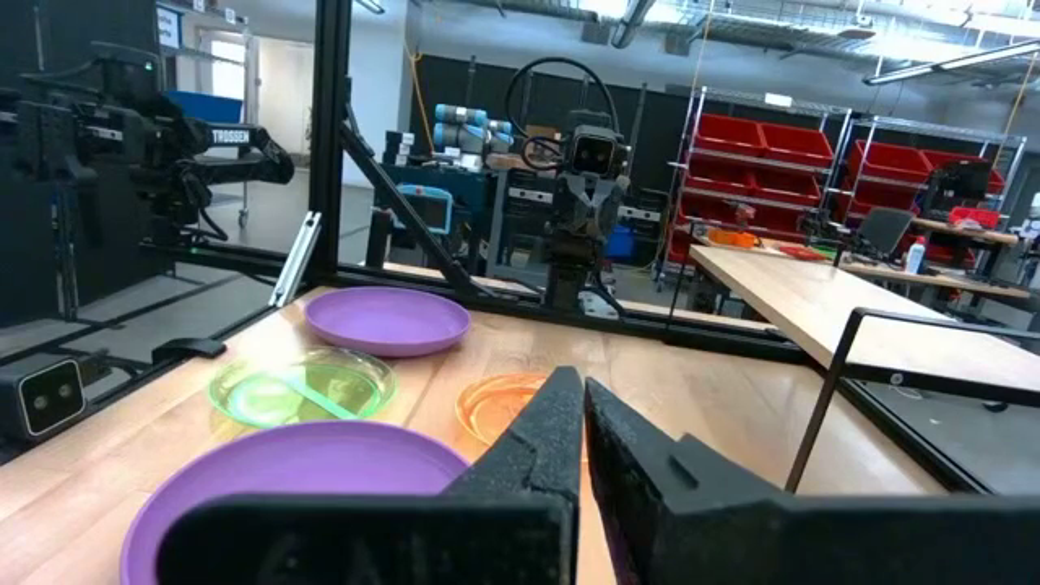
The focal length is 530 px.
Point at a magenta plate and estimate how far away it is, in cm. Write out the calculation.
Location: (387, 322)
Edges: (307, 317), (469, 327)
Size in the image = √((469 − 307)² + (327 − 317)²) = 162 px
Real size ≈ 18.6 cm
Distance = focal length × real size ÷ size in the image = 530 × 18.6 ÷ 162 = 60.9 cm
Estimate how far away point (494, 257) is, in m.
2.92
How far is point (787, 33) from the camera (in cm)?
419.3
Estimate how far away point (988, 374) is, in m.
0.33
